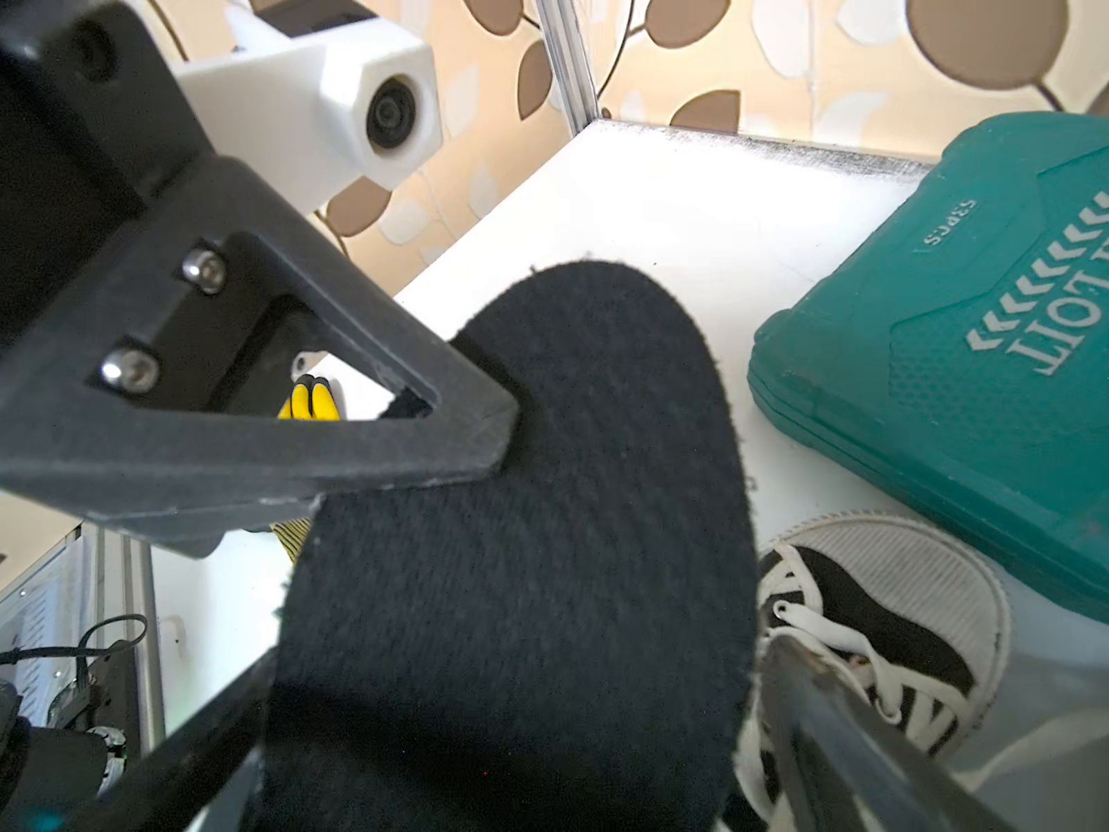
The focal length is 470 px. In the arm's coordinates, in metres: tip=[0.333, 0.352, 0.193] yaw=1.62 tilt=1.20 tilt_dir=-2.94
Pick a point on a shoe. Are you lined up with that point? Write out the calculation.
Shoe: at (877, 591)
Going straight down, the gripper lands at: (656, 769)
Gap right in the image ≈ 0.111 m
Gap up in the image ≈ 0.056 m
Image right, in the arm's axes = (cos(yaw), sin(yaw)) = (cos(1.62), sin(1.62)) = (-0.049, 0.999)
Image up, in the arm's axes = (-sin(yaw), cos(yaw)) = (-0.999, -0.049)
Move = gap right × image right + gap up × image up = 0.111 × (-0.049, 0.999) + 0.056 × (-0.999, -0.049) = (-0.061, 0.108) m
New position = tip + move = (0.333, 0.352) + (-0.061, 0.108) = (0.272, 0.460) m
Distance to move = √((-0.061)² + 0.108²) = 0.124 m
Lined up (within 0.02 m)? 0.124 ≥ 0.02, so no
